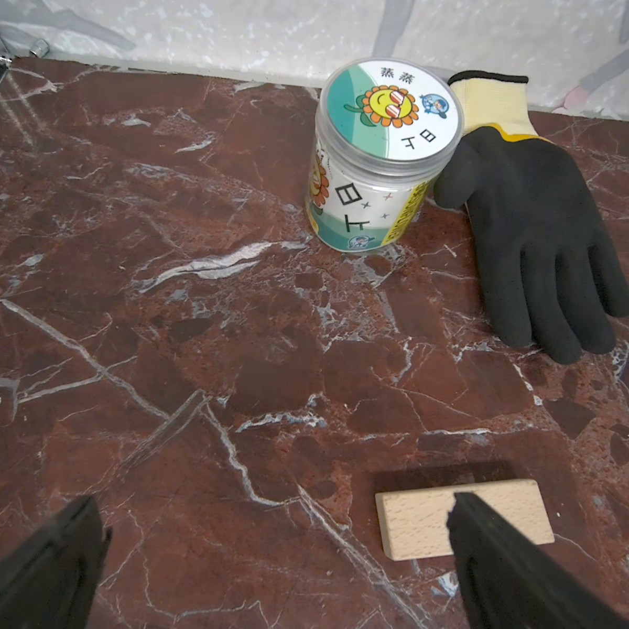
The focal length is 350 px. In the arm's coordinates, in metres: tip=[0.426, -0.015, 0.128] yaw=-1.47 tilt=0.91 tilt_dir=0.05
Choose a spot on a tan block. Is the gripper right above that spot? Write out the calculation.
Tan block: at (414, 512)
Spot straight below the gripper: (263, 501)
Gap right in the picture ≈ 0.081 m
Gap up in the picture ≈ -0.005 m
Picture right, in the arm's axes = (cos(yaw), sin(yaw)) = (cos(-1.47), sin(-1.47)) = (0.101, -0.995)
Picture up, in the arm's axes = (-sin(yaw), cos(yaw)) = (0.995, 0.101)
Move = gap right × picture right + gap up × picture up = 0.081 × (0.101, -0.995) + (-0.005) × (0.995, 0.101) = (0.003, -0.081) m
Goal = tip + move = (0.426, -0.015) + (0.003, -0.081) = (0.429, -0.096) m
Distance to move = √(0.003² + (-0.081)²) = 0.081 m
Lined up (within 0.02 m)? 0.081 ≥ 0.02, so no
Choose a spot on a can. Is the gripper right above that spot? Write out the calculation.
Can: at (390, 114)
Spot straight below the gripper: (263, 501)
Gap right in the picture ≈ 0.067 m
Gap up in the picture ≈ 0.185 m
Picture right, in the arm's axes = (cos(yaw), sin(yaw)) = (cos(-1.47), sin(-1.47)) = (0.101, -0.995)
Picture up, in the arm's axes = (-sin(yaw), cos(yaw)) = (0.995, 0.101)
Move = gap right × picture right + gap up × picture up = 0.067 × (0.101, -0.995) + 0.185 × (0.995, 0.101) = (0.191, -0.048) m
Goal = tip + move = (0.426, -0.015) + (0.191, -0.048) = (0.617, -0.063) m
Distance to move = √(0.191² + (-0.048)²) = 0.197 m
Lined up (within 0.02 m)? 0.197 ≥ 0.02, so no
